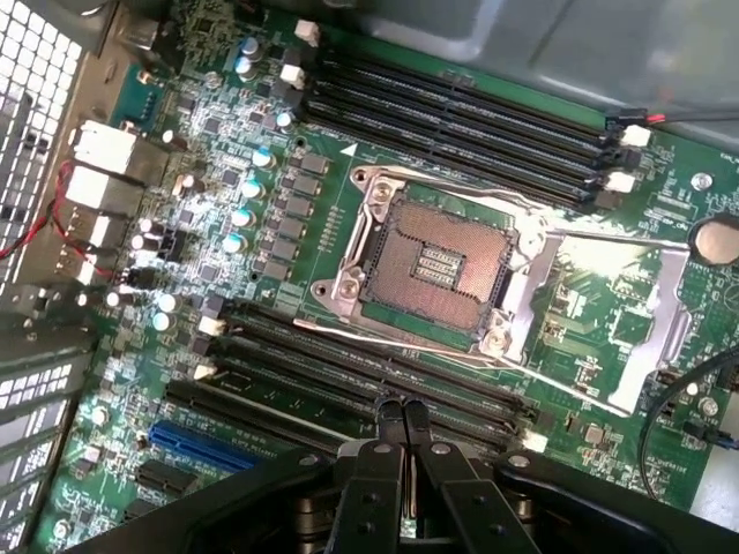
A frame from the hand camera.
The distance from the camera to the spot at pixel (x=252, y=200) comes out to 8.4 inches.
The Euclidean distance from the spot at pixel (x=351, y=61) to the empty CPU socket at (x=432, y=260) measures 3.9 inches.
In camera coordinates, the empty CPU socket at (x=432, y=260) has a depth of 8.2 inches.
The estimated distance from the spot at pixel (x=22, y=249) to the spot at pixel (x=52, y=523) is 5.4 inches.
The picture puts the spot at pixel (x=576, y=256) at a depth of 8.0 inches.
